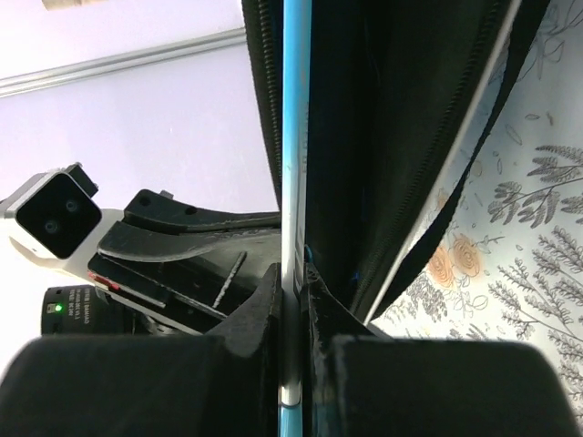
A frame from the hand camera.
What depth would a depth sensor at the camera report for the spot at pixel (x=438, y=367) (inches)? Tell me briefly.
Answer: Approximately 1.2in.
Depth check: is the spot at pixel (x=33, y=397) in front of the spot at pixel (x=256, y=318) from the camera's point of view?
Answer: Yes.
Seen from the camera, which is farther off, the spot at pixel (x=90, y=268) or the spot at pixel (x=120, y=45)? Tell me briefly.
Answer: The spot at pixel (x=120, y=45) is further away.
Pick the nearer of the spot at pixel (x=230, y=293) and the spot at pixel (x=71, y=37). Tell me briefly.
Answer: Looks like the spot at pixel (x=230, y=293).
